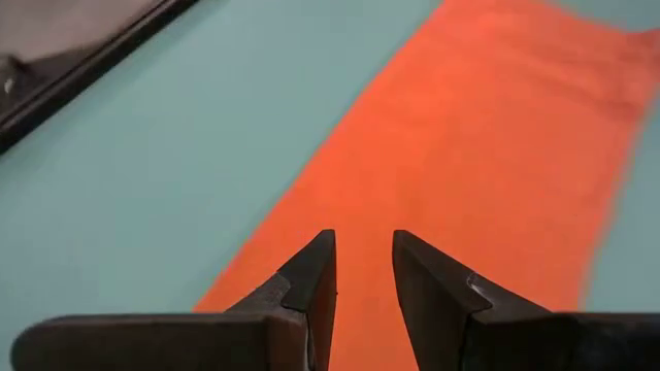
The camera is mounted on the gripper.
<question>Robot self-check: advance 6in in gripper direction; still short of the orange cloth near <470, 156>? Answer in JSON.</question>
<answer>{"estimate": true}</answer>
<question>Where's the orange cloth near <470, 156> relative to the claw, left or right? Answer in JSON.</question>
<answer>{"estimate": "right"}</answer>
